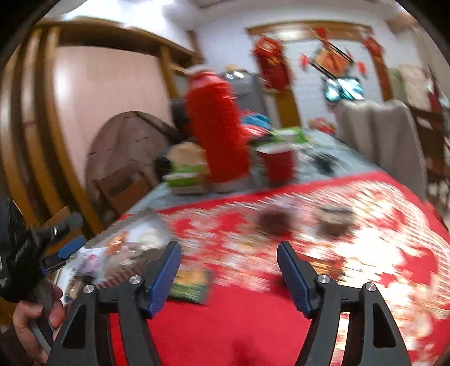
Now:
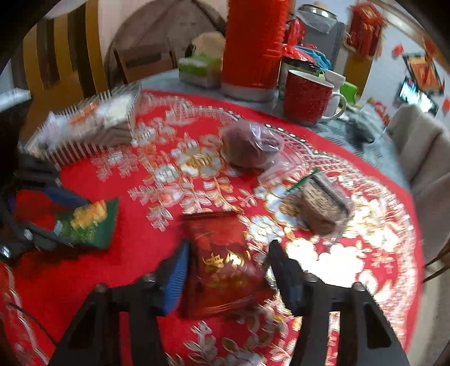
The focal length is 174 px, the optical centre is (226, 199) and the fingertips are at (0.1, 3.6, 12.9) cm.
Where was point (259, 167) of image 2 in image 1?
[287, 224]
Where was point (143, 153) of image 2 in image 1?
[203, 256]
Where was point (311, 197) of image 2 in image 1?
[328, 219]
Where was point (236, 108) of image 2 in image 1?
[241, 198]
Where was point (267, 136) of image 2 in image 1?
[289, 204]
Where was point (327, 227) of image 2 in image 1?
[345, 227]
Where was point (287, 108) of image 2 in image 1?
[272, 179]
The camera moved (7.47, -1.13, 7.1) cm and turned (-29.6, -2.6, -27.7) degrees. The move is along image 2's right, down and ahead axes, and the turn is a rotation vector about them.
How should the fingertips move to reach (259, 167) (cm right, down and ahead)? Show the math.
Same point in image 1: (287, 224)
Lens distortion: too large to triangulate
Depth by eye ≈ 16.2 cm
Right of the camera ≈ 3.2 cm
Down from the camera ≈ -3.1 cm
Offset = (right, down, depth) − fingertips = (3.2, -3.1, 16.2) − (0.1, 3.6, 12.9) = (3.1, -6.7, 3.3) cm
Between the fingers? no
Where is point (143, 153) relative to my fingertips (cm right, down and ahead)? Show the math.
Same point in image 1: (203, 256)
Lens distortion: too large to triangulate
Depth by eye ≈ 19.4 cm
Right of the camera ≈ -10.3 cm
Down from the camera ≈ -5.7 cm
Offset = (right, down, depth) − fingertips = (-10.3, -5.7, 19.4) − (0.1, 3.6, 12.9) = (-10.4, -9.3, 6.5) cm
Between the fingers? no
